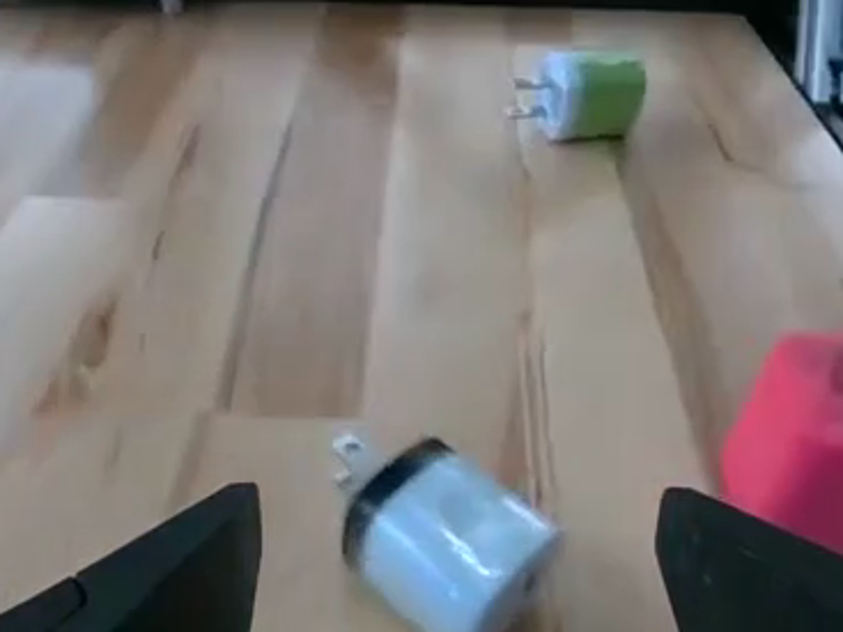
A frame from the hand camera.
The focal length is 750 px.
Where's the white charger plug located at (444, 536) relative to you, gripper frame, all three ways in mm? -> 1 millimetre to the left / 15 millimetres down / 26 millimetres forward
